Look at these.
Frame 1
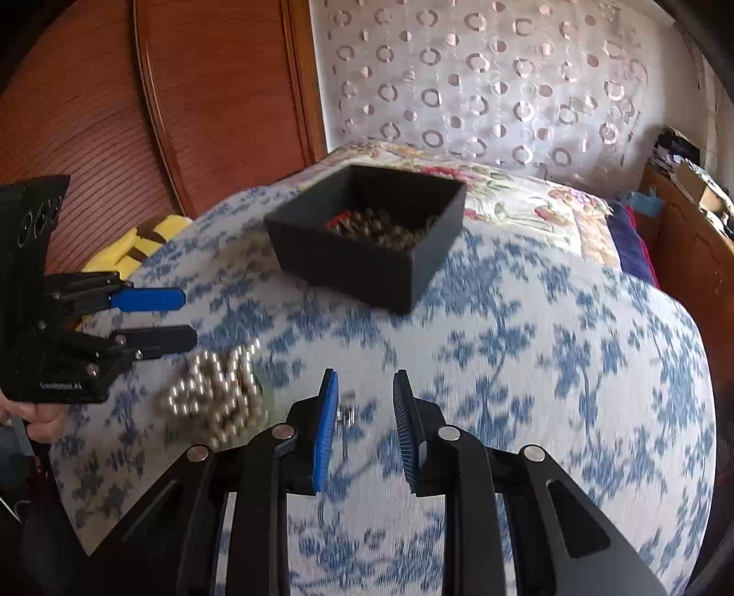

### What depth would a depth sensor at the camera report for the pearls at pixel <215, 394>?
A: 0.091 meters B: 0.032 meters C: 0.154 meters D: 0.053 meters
C

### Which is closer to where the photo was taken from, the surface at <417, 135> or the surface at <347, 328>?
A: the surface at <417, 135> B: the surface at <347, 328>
B

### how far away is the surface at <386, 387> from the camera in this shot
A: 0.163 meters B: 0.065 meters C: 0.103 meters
A

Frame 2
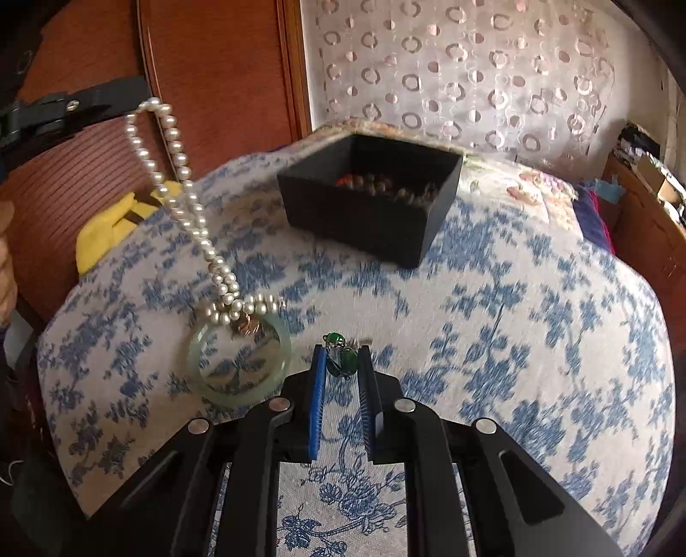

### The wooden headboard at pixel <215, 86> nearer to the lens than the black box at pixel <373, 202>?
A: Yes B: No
B

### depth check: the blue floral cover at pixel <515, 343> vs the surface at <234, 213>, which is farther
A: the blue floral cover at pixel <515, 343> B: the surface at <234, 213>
B

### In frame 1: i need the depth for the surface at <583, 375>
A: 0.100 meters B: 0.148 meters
B

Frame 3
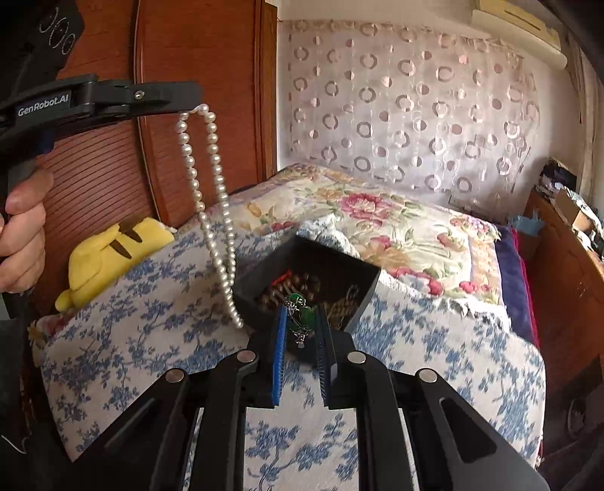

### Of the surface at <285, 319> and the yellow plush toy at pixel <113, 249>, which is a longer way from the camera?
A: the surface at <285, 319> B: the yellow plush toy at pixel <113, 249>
B

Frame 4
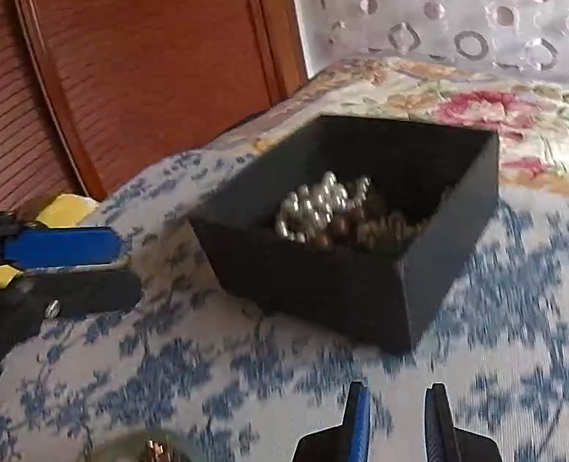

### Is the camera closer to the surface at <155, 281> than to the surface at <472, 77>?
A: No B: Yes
B

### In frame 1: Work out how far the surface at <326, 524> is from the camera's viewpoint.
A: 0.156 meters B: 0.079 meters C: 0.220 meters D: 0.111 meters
D

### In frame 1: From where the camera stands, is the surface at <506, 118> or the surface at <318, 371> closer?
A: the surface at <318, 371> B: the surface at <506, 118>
A

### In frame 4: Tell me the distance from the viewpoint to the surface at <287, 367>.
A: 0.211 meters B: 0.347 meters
A

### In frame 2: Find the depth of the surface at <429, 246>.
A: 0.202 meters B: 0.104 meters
A

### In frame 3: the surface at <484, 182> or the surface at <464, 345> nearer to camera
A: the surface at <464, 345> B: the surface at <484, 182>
A

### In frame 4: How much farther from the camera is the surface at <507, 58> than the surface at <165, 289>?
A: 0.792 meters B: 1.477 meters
B

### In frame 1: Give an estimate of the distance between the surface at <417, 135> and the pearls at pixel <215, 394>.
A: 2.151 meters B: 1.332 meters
A

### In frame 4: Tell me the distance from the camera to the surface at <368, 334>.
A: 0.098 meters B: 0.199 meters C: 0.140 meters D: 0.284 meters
B

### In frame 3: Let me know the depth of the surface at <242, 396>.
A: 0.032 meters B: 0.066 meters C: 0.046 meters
B

